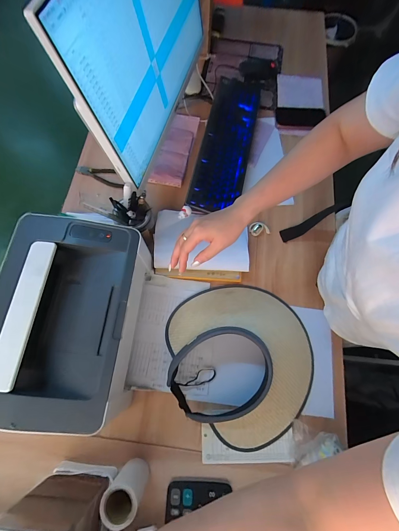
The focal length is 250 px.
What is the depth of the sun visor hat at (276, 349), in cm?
48.7
